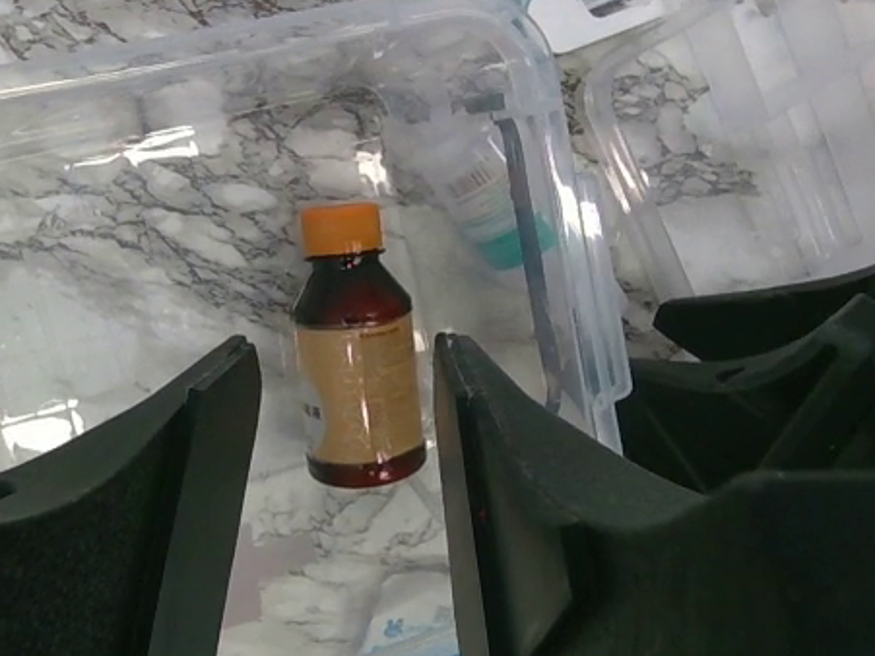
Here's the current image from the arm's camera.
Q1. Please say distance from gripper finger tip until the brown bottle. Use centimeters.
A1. Roughly 11.1cm

